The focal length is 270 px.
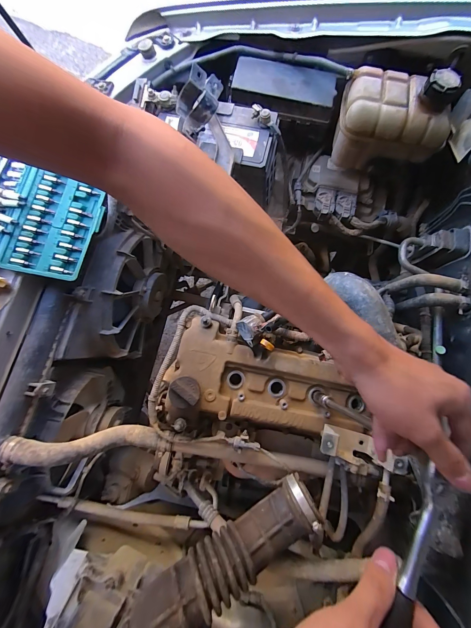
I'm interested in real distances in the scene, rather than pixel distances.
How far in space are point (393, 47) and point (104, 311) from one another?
2.568ft

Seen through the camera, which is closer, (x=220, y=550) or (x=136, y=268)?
(x=220, y=550)

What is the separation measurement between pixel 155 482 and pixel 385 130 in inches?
41.96

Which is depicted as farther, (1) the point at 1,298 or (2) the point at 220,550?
(1) the point at 1,298

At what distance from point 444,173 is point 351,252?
29.1 cm

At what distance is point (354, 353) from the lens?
0.212 meters

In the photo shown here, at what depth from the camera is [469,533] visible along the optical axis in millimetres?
400

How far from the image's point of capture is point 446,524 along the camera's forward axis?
0.403m

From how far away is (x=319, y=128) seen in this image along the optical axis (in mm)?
533

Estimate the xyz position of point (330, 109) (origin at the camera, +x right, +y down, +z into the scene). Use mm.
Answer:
(194, -418, 493)

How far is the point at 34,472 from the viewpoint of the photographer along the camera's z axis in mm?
575

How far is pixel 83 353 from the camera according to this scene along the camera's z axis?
0.610m

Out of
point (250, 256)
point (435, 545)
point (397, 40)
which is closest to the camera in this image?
point (250, 256)

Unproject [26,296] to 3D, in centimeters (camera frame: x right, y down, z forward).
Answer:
(-37.2, -3.7, 51.9)

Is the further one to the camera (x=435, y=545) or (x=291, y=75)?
(x=291, y=75)

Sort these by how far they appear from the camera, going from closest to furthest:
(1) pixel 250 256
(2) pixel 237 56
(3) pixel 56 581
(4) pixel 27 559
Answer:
(1) pixel 250 256 < (2) pixel 237 56 < (3) pixel 56 581 < (4) pixel 27 559

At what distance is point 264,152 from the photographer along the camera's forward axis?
46.1 centimetres

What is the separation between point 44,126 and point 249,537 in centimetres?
54.7

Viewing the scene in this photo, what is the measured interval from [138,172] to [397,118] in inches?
19.87

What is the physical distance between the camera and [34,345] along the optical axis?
51.7 centimetres

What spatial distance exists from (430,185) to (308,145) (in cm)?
32.0

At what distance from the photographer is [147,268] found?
27.41 inches

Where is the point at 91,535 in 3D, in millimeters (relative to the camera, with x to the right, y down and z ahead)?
(-319, 491, 697)
